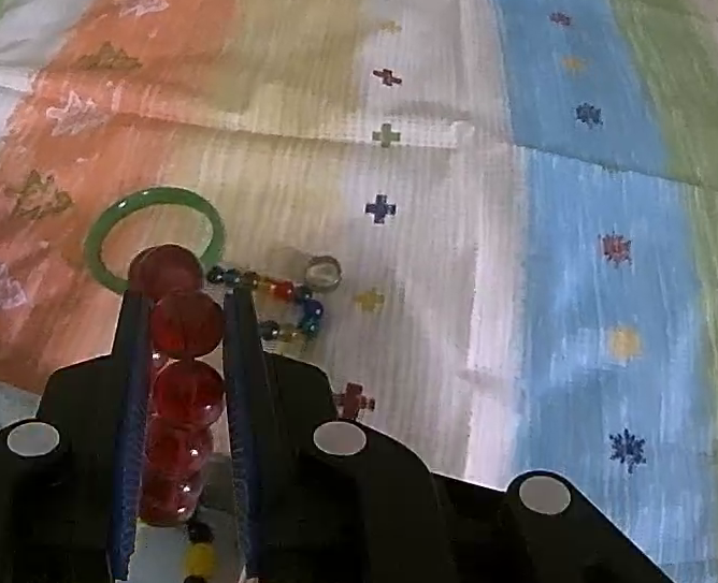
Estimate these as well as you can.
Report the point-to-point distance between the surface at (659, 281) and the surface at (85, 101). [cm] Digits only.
36.8

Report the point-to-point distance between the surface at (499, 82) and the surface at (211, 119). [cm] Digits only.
19.9

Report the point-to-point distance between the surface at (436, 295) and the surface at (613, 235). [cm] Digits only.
11.9

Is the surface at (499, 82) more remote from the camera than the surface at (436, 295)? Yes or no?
yes

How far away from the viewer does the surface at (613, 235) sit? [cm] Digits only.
36.7

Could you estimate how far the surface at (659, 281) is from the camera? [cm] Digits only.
35.6

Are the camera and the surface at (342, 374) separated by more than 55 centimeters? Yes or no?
no

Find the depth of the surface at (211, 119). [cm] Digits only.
38.5

